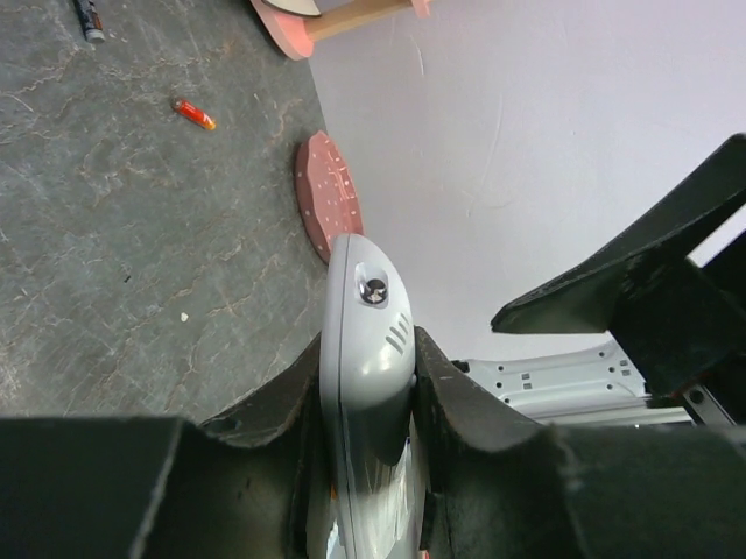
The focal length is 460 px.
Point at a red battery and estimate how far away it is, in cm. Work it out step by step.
Position in the image: (180, 105)
Edges: (172, 101), (216, 126)
Apparent span = sqrt((216 - 172)**2 + (126 - 101)**2) = 51 px
Actual span ~ 4.2 cm
Distance = focal length * actual span / apparent span = 460 * 4.2 / 51 = 37.9 cm
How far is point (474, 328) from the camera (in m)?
0.83
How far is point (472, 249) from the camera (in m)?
0.78
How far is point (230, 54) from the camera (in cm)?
45.6
